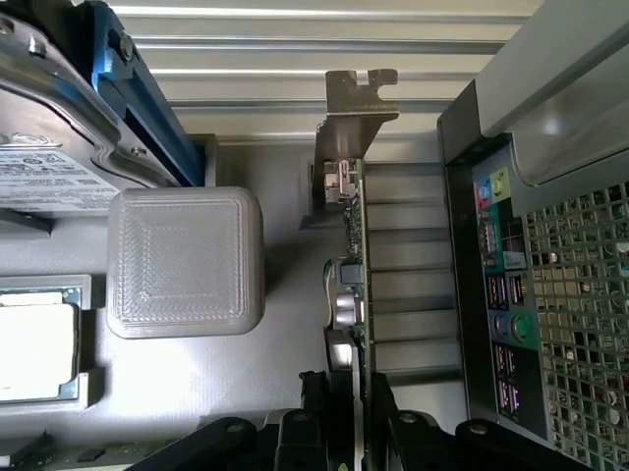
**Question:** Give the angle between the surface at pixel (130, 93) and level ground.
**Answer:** 88 degrees

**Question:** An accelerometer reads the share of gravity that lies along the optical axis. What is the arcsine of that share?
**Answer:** 79 degrees

